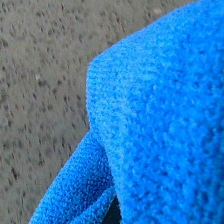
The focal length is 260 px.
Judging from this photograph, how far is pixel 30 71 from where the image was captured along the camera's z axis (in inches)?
5.58

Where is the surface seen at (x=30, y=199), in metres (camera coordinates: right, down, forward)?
(-0.039, 0.043, 0.129)

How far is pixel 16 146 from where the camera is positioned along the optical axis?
134 millimetres

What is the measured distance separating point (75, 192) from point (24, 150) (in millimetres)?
49

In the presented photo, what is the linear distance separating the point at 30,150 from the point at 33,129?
1.1 cm

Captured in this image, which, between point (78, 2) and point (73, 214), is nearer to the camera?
point (73, 214)

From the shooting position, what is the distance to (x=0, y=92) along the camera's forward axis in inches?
5.47

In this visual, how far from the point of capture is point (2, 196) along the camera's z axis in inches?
5.11

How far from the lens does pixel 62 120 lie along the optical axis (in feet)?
0.450

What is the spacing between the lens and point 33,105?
0.454 feet

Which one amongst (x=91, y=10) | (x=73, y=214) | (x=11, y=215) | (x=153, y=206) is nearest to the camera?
(x=153, y=206)

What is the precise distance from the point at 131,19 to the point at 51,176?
95 mm

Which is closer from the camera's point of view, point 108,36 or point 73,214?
point 73,214

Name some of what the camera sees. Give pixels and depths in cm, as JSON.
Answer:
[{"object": "towel", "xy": [208, 128], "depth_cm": 5.0}]

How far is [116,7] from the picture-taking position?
149mm

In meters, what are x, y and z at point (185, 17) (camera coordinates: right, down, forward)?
(0.017, -0.022, 0.060)

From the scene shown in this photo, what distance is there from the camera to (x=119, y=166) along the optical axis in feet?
0.197
